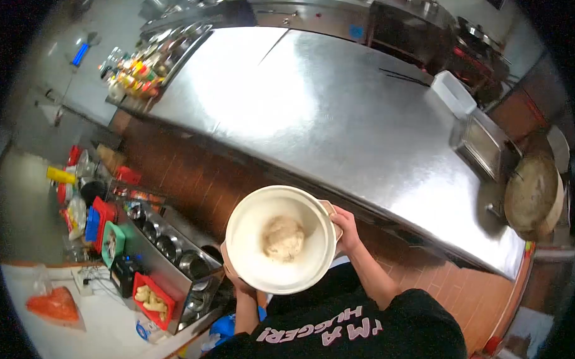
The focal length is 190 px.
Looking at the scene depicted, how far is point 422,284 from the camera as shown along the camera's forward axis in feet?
3.667

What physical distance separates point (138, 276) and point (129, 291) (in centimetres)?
13.0

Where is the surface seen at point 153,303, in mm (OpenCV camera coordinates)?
(-625, 560, 586)

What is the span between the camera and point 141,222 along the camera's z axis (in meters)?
1.050

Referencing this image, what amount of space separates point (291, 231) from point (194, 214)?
1216mm

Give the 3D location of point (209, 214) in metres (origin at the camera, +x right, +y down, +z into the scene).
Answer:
(-0.629, 0.272, 1.445)

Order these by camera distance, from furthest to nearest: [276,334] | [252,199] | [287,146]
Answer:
[287,146] > [252,199] > [276,334]

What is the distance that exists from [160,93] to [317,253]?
121.9 centimetres

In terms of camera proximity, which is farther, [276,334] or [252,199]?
[252,199]

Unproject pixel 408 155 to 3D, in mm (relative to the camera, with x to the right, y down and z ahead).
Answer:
(447, -96, 608)

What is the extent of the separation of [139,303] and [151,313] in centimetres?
8.8

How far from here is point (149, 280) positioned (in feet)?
2.049

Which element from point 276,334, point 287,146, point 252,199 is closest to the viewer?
point 276,334

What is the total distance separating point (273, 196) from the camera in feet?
1.582

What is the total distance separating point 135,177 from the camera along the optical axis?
1483 mm

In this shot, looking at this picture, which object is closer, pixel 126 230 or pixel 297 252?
pixel 297 252

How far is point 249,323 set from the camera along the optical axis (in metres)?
0.402

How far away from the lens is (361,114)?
2.157 ft

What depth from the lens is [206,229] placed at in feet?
4.598

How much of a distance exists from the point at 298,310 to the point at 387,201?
0.488m

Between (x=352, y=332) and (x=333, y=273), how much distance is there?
18.63 inches

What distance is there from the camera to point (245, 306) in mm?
429
